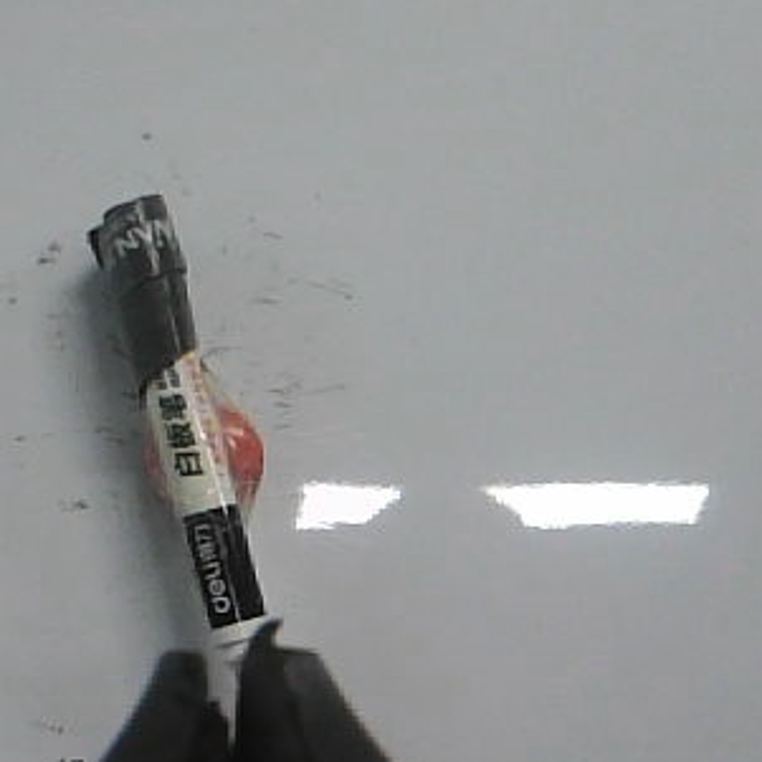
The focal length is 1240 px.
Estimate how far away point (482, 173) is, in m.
0.34
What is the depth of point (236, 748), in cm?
11.6
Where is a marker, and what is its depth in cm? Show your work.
Pixel: (137, 254)
Endpoints: (128, 204), (255, 630)
Apparent size = √((255 − 128)² + (630 − 204)²) = 445 px
Real size ≈ 10.9 cm
Distance = focal length × real size ÷ apparent size = 1240 × 10.9 ÷ 445 = 30.4 cm
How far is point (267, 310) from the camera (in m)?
0.33
